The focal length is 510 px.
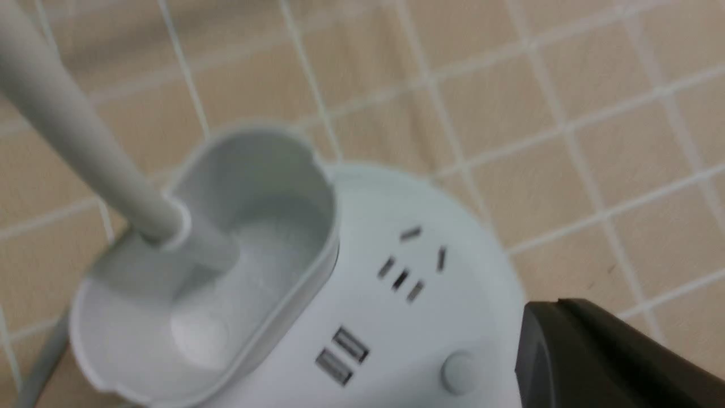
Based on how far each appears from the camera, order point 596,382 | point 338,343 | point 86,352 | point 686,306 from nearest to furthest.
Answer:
point 596,382 < point 86,352 < point 338,343 < point 686,306

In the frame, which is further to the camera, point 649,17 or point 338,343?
point 649,17

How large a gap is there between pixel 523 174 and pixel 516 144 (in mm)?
12

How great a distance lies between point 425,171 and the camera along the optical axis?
0.200 metres

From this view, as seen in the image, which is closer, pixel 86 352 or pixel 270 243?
pixel 86 352

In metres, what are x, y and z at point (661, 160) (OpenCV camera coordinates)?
(0.119, -0.020, 0.206)

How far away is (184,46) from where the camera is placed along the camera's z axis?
8.00 inches

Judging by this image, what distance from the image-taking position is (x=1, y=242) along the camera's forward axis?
0.620ft

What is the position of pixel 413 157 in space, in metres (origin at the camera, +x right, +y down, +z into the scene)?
(0.019, -0.021, 0.200)

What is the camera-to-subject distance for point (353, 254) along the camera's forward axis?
161 millimetres

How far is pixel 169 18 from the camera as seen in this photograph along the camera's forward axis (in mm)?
205

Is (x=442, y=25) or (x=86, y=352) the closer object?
(x=86, y=352)

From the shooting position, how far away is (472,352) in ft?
0.517

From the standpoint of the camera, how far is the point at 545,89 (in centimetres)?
20.7

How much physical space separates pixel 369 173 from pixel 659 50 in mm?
137

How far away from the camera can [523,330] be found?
0.115m

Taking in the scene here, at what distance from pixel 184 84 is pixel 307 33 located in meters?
0.052

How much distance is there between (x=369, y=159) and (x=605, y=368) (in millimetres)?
126

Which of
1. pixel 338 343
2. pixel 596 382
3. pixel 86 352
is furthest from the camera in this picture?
pixel 338 343

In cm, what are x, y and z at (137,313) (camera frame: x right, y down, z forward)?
(-6.1, 2.8, 13.9)

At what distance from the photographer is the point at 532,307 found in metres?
0.110

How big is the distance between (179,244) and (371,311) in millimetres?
67

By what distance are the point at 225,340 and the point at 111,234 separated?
0.218 feet
